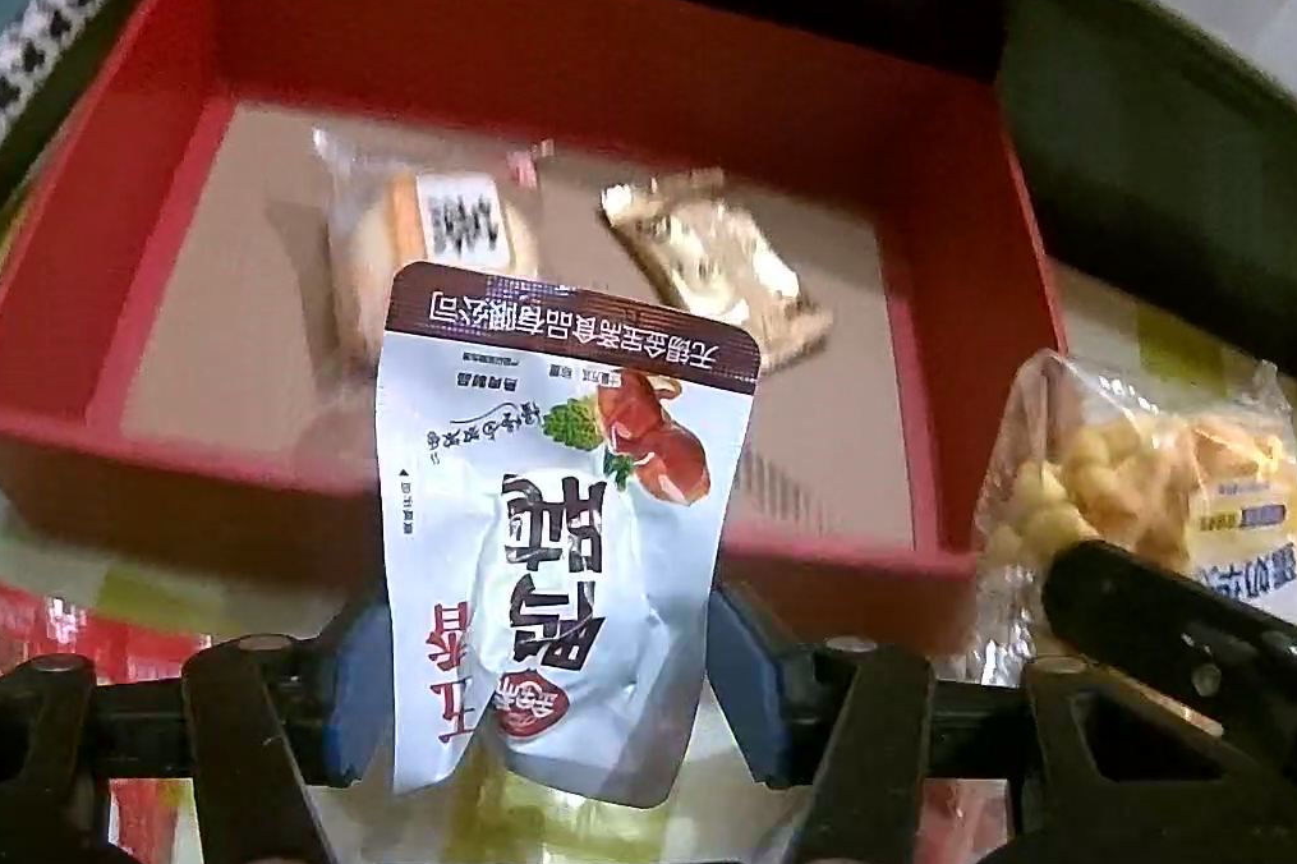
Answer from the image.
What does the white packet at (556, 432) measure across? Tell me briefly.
5.3 cm, roughly.

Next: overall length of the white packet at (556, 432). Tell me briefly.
Looks like 7.4 cm.

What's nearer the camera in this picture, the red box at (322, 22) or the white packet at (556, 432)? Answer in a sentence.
The white packet is closer.

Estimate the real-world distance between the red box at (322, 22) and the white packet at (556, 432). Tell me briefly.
About 21.7 cm, straight-line.

